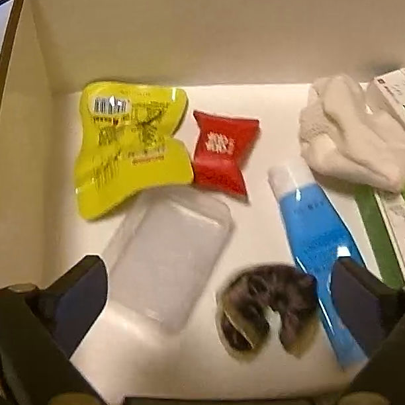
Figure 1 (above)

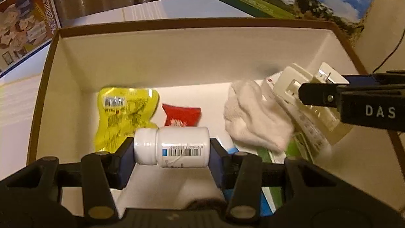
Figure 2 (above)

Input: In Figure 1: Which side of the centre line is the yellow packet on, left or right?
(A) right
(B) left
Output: B
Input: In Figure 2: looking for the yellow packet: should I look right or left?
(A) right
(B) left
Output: B
